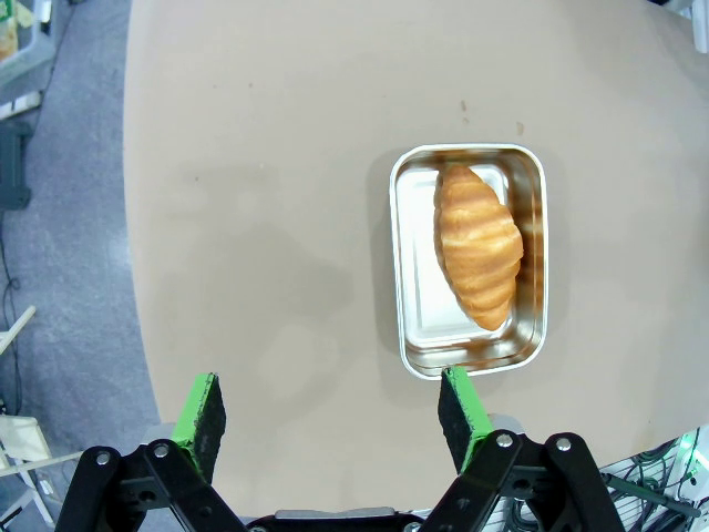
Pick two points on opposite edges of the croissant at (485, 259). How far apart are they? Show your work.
Real size ≈ 13.2 cm
Endpoints: (442, 173), (509, 307)
Size in pixels = √((509 − 442)² + (307 − 173)²) = 150 px
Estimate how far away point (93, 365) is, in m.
1.326
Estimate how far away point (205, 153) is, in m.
0.335
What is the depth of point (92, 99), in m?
1.169
